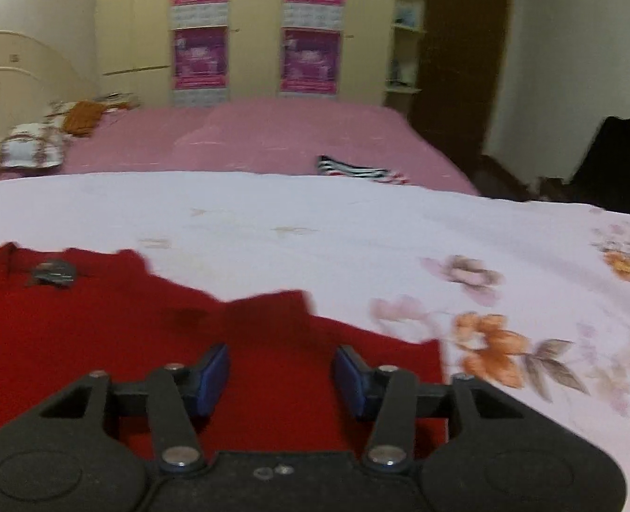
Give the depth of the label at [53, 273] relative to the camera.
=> It's roughly 18.0 centimetres from the lens.
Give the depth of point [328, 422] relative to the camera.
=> It's roughly 11.7 centimetres from the lens.
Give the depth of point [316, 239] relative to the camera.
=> It's roughly 25.0 centimetres from the lens.
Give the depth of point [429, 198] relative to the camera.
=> It's roughly 32.6 centimetres from the lens.
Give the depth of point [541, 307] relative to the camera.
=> It's roughly 21.1 centimetres from the lens.
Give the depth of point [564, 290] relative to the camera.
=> It's roughly 22.7 centimetres from the lens.
